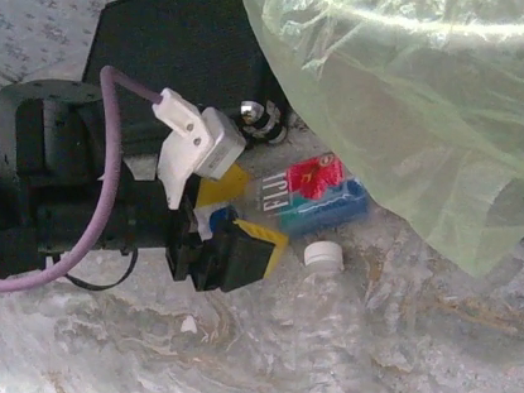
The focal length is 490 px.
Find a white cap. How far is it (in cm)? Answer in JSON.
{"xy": [318, 252], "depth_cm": 40.8}
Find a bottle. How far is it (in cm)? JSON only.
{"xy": [332, 363], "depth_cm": 40.7}
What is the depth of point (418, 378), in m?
0.365
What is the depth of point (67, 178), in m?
0.330
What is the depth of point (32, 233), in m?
0.327
